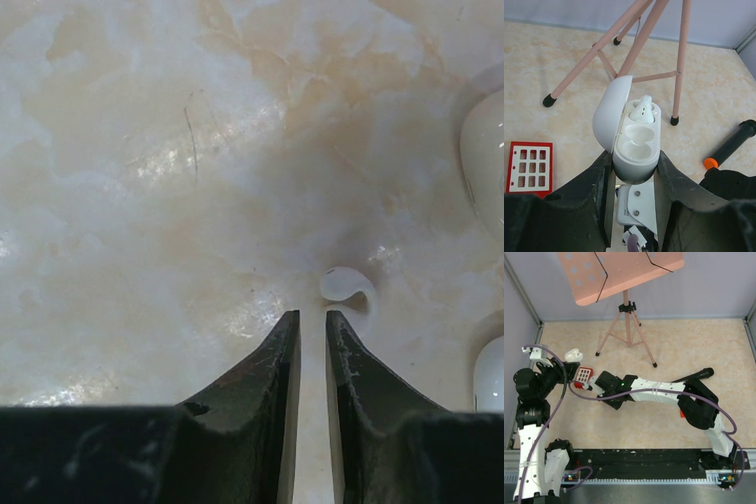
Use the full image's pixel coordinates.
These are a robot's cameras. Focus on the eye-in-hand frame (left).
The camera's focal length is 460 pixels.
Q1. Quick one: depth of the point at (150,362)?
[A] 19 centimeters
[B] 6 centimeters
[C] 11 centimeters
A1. A

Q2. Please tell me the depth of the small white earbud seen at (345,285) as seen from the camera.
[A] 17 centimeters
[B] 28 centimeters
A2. A

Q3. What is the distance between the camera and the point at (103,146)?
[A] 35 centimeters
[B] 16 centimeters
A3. B

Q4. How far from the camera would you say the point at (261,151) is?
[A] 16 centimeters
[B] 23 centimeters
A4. A

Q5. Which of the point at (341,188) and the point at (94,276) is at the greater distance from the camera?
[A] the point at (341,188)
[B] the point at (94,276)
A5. B

